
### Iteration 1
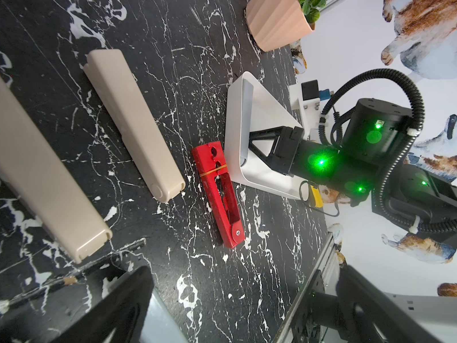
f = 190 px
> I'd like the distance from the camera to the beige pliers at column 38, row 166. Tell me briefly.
Around 12.6 cm.
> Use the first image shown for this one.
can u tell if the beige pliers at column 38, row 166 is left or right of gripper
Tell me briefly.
Should be left.

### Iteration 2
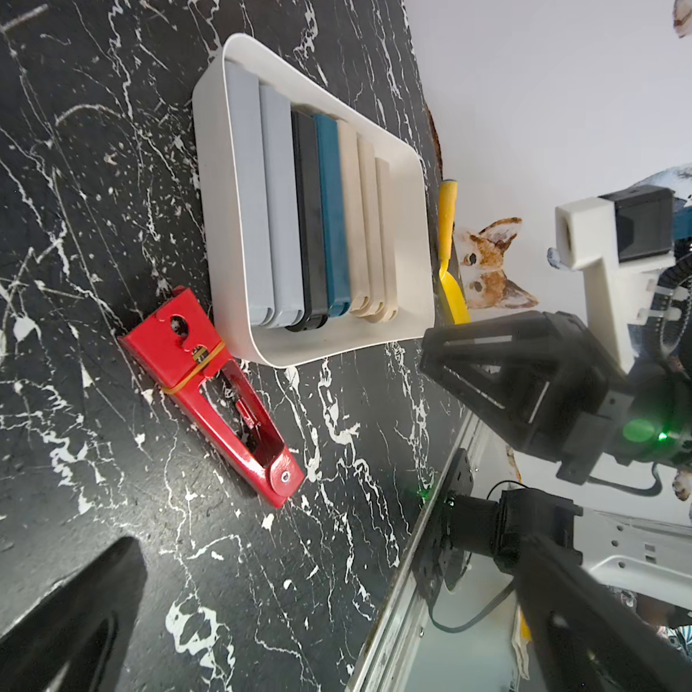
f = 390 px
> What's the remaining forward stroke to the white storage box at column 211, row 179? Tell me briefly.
Around 18.4 cm to go.
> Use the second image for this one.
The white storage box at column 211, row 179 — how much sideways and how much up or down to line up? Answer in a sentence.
Shift 7.2 cm to the left and 6.3 cm up.
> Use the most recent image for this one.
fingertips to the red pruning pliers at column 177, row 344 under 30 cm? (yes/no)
Yes.
